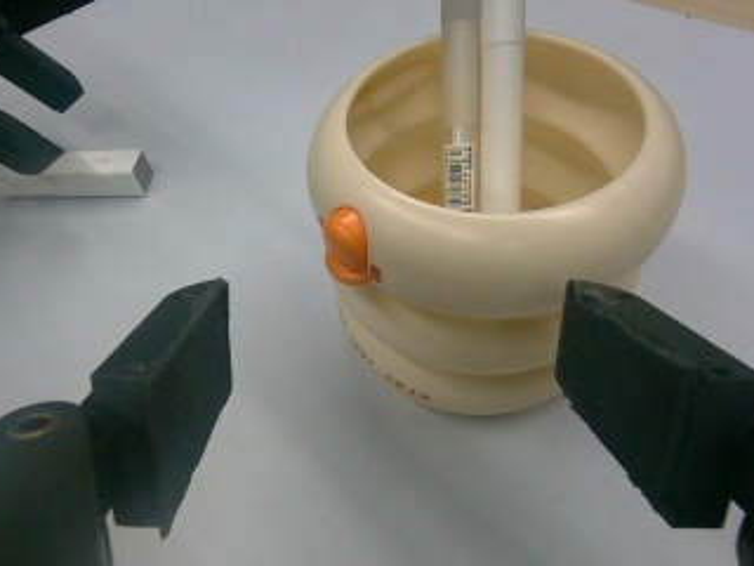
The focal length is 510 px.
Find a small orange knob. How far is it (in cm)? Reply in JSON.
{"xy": [347, 258], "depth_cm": 13.0}
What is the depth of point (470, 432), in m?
0.18
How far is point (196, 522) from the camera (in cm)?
17.9
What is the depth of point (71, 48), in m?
0.39
